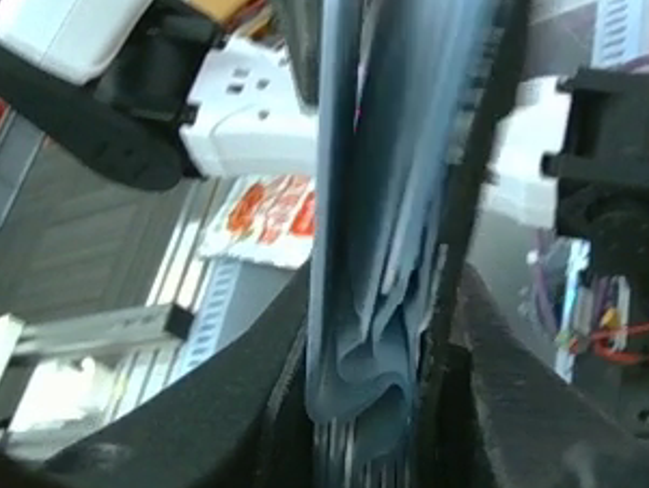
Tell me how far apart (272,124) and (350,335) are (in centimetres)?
37.2

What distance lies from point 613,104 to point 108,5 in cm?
23.7

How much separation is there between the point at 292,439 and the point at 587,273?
20.00 inches

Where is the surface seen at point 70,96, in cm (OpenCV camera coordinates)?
(-12.0, -7.2, 45.7)

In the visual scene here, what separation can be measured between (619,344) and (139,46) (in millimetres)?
312

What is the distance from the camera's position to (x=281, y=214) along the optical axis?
82.1 centimetres

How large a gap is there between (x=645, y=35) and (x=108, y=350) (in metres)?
0.554

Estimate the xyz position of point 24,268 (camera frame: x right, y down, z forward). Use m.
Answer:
(-0.938, 0.070, 3.088)

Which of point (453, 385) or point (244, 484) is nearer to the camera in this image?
point (244, 484)

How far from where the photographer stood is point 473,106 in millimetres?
95

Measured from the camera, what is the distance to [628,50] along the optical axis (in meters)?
0.644

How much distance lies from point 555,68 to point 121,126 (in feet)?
1.183

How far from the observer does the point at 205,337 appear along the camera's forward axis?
0.811 meters

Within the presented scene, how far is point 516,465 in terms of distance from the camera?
0.232 feet

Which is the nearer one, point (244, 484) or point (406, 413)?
point (244, 484)

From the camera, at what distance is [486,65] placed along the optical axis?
95 millimetres

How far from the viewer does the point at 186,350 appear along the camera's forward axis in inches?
32.29

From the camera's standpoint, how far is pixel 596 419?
83 mm

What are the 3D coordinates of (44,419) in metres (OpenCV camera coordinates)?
(-0.259, 0.162, 0.923)

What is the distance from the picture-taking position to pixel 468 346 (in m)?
0.105
